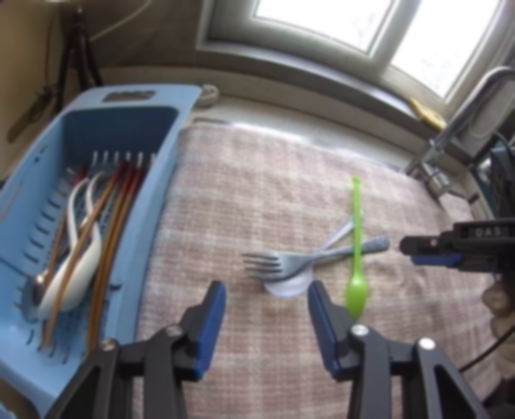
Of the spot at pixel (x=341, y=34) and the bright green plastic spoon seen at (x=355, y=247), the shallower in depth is the bright green plastic spoon seen at (x=355, y=247).
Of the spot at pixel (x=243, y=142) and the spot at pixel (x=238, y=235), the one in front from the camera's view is the spot at pixel (x=238, y=235).
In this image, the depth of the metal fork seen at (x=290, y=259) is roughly 196 mm.
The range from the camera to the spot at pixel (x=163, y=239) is 186 mm.
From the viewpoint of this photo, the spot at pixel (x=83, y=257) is 146 mm away.
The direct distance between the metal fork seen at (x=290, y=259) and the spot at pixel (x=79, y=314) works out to 200 mm.
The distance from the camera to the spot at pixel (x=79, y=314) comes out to 143 mm.
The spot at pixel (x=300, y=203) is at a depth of 240 mm.
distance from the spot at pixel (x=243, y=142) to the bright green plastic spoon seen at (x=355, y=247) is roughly 179 mm
